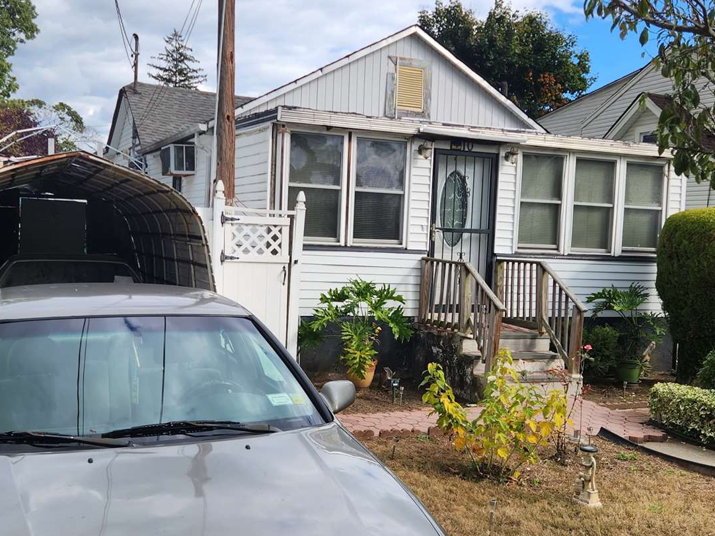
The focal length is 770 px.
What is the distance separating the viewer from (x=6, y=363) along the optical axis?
3287mm

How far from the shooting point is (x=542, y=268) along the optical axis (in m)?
11.0

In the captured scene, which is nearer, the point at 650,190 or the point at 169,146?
the point at 650,190

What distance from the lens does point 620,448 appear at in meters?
7.76

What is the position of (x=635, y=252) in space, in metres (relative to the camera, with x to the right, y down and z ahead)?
(4.64, -0.26, 13.00)

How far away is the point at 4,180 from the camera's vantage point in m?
9.48

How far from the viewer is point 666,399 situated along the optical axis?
8.67 m

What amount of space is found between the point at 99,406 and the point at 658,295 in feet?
36.1

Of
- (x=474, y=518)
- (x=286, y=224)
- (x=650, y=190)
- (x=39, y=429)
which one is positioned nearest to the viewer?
(x=39, y=429)

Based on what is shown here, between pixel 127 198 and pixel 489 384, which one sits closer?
pixel 489 384

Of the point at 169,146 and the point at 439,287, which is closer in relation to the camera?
the point at 439,287

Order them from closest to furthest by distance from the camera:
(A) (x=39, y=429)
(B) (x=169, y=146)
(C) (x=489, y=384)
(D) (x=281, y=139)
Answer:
1. (A) (x=39, y=429)
2. (C) (x=489, y=384)
3. (D) (x=281, y=139)
4. (B) (x=169, y=146)

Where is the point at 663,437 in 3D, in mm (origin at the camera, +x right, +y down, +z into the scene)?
(3312, 1842, 8397)

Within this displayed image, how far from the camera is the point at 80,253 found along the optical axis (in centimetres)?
1241

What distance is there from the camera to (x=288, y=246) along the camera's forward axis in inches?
352

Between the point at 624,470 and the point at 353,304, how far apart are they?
446 cm

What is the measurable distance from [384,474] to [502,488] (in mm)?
3272

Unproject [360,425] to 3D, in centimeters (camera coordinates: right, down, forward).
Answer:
(3, 167, 811)

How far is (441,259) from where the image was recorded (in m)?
11.3

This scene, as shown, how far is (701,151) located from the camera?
3416 mm

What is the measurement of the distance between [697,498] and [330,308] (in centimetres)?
540

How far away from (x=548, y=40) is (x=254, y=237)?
85.4 ft

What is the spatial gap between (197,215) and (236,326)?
186 inches
